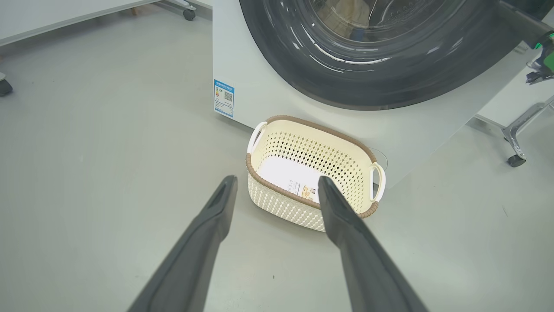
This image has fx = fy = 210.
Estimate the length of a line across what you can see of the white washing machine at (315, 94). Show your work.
Actual size ≈ 60.6 cm
Opposite edges: (214, 94), (496, 94)
Size in the image = 496 − 214 = 282 px
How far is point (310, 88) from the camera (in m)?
0.42
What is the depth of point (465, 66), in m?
0.30
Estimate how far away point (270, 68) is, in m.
0.47
